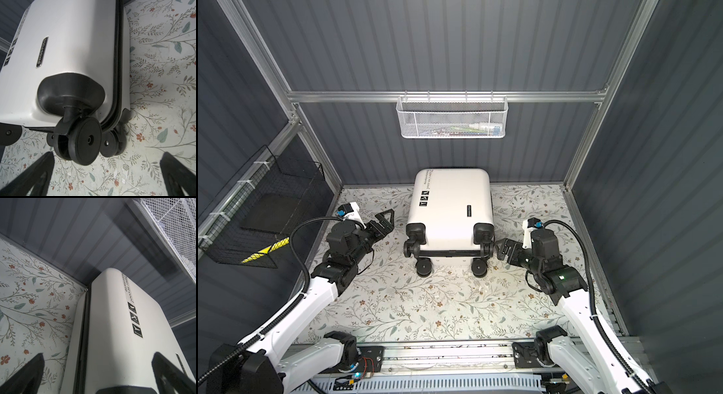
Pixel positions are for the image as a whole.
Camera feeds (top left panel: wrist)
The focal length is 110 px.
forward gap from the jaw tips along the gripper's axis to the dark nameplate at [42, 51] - 13 cm
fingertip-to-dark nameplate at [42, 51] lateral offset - 10 cm left
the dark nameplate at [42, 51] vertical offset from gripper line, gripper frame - 7 cm up
